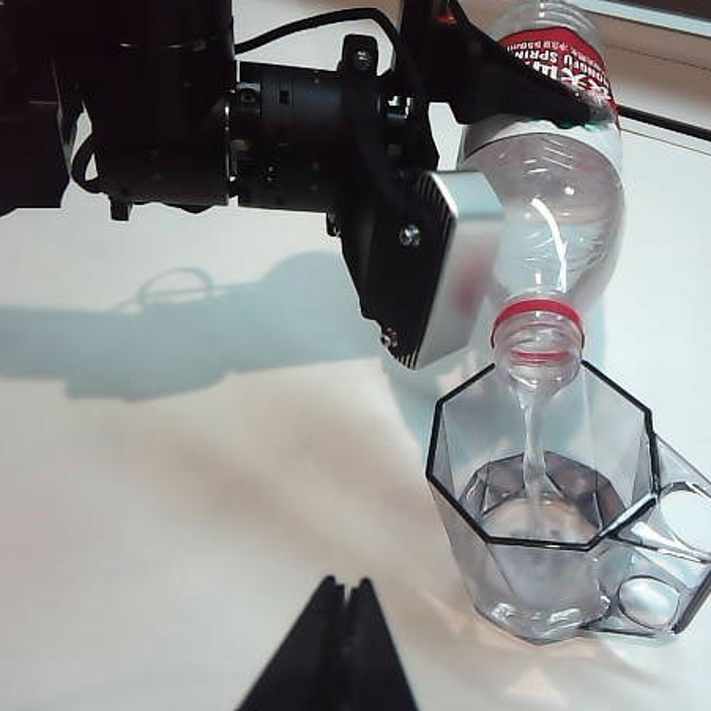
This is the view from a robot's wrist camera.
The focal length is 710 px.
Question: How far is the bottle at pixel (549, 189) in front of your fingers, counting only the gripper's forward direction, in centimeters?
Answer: 20.2 centimeters

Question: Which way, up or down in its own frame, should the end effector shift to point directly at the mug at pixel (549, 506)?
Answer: down

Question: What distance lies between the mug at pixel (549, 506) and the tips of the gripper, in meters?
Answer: 0.255 meters

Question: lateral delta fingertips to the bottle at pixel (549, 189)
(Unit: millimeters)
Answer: right by 55 millimeters

